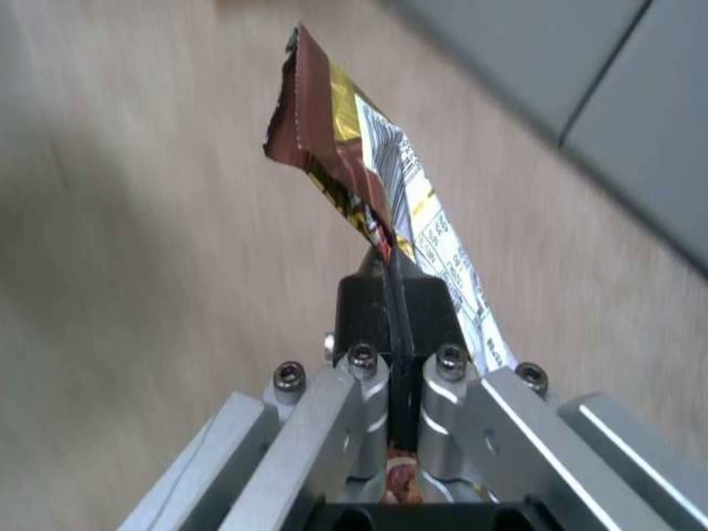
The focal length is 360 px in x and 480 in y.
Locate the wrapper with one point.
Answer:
(369, 184)

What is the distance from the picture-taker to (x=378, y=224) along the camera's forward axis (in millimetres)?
143

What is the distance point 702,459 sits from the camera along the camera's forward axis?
0.47 m
